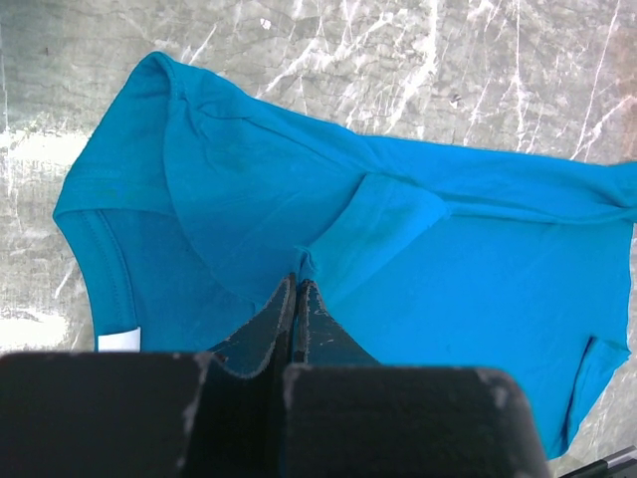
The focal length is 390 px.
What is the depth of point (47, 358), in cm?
3.4
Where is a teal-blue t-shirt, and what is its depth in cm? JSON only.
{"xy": [450, 254], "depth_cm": 35.2}
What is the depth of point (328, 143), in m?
0.276
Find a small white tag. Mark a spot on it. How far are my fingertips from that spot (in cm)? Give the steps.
Where the fingertips would meet: at (301, 287), depth ~ 14.9 cm
Small white tag: at (126, 341), depth ~ 22.7 cm
Ahead = object depth - fingertip depth = 22.7 - 14.9 = 7.8 cm
Right of the fingertips ~ -10.6 cm
Down from the fingertips ~ 4.1 cm
Distance = sqrt(ahead**2 + right**2 + down**2) = sqrt(7.8**2 + (-10.6)**2 + 4.1**2) = 13.8 cm
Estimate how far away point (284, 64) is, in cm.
26.4
